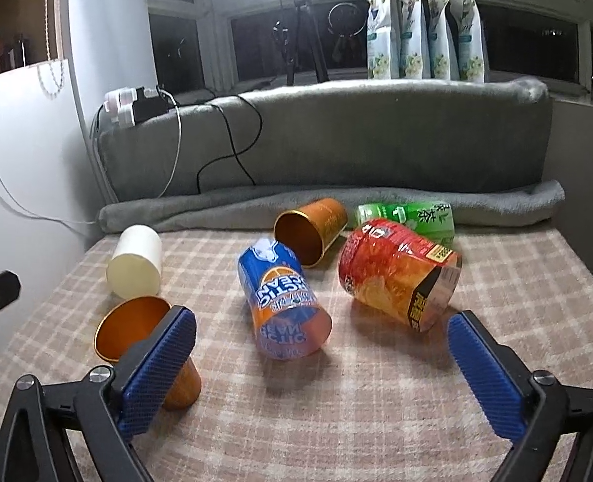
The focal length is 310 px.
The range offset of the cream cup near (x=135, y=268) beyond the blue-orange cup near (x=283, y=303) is 4 inches.
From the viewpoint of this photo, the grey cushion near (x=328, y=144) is 17 inches away.
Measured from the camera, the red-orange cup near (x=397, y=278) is 9 inches away.
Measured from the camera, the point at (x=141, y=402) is 3 inches away.
